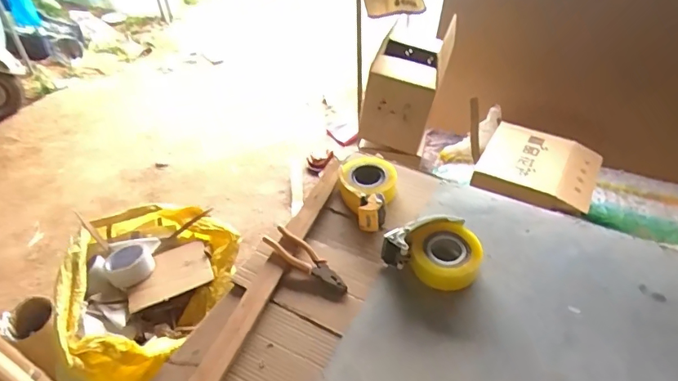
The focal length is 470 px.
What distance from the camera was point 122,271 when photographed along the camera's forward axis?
0.961m

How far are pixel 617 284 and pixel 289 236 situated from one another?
0.594m

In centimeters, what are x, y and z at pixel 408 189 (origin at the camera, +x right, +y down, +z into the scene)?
(15.5, -0.3, 105.7)

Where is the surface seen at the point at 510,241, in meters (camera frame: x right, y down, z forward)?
(0.335, 0.100, 0.925)

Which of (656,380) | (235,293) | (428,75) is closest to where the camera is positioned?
(656,380)

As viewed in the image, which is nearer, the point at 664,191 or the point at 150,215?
the point at 150,215

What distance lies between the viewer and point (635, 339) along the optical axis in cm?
75.9

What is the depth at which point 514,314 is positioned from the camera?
80.9cm

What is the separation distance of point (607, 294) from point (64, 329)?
0.947 meters

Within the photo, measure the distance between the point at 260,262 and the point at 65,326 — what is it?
35.7 centimetres

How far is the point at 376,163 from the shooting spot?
3.416ft

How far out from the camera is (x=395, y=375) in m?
0.728

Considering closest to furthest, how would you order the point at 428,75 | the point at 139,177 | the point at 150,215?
the point at 150,215 < the point at 428,75 < the point at 139,177

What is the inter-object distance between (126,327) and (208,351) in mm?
192

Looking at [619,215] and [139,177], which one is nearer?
[619,215]

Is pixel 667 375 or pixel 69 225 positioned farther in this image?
pixel 69 225

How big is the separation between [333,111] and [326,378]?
6.367 feet

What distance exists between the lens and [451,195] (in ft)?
3.357

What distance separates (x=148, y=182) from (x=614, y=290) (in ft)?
6.668

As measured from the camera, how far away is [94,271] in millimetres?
969

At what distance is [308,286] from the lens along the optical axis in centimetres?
86.6

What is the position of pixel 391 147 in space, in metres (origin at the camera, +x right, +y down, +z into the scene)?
(0.196, -0.160, 1.770)

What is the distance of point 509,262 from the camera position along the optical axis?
35.23 inches
